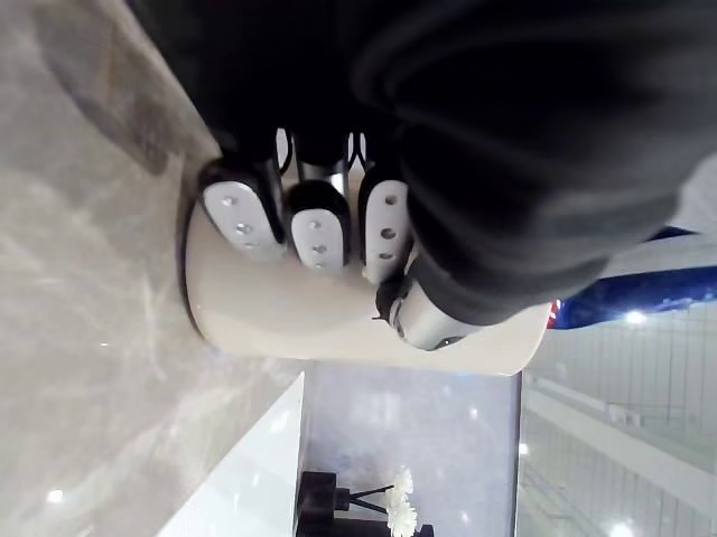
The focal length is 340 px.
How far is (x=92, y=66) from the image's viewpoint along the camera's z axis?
0.285ft

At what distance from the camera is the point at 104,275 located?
0.10 m

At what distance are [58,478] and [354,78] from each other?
12.0cm

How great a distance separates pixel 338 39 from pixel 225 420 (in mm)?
198

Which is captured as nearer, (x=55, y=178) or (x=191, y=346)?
(x=55, y=178)

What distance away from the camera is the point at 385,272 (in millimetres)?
116

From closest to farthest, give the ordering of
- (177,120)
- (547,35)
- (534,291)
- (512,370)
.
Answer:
(547,35), (534,291), (177,120), (512,370)

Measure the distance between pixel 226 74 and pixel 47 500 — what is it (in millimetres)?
110

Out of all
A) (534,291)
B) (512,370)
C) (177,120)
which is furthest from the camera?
(512,370)

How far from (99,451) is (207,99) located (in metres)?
0.11

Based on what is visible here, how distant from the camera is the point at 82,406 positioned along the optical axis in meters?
0.10

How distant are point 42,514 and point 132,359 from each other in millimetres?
45

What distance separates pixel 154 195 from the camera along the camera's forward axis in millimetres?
117

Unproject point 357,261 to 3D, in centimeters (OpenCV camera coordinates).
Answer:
(-0.4, -0.8, 13.5)

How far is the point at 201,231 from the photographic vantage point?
13.4 cm

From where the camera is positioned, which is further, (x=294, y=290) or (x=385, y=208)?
(x=294, y=290)

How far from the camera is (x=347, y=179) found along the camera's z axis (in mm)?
122

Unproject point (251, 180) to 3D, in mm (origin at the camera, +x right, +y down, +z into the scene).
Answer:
(-29, -25, 85)

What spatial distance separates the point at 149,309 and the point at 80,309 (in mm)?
30

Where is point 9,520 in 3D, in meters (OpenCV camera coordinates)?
(-0.080, 0.054, 0.074)

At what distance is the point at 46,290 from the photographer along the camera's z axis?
0.08 meters

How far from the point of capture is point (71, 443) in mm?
92

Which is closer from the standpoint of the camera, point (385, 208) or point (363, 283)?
point (385, 208)
